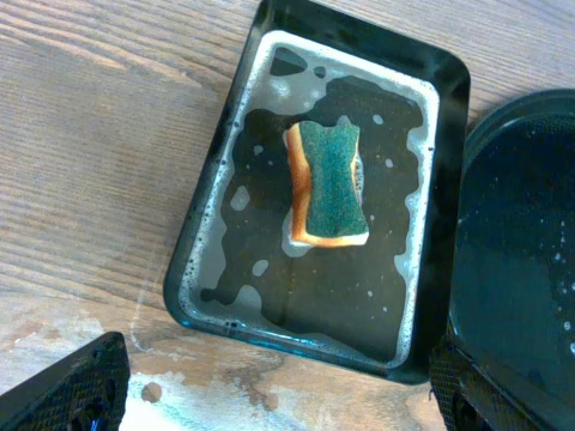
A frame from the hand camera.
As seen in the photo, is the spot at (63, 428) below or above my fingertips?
Below

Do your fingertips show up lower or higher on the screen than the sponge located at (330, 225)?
Lower

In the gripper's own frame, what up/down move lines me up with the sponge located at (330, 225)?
Down: 5.5 cm

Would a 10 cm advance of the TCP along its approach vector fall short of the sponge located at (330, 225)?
Yes

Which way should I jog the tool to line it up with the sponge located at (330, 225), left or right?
Right

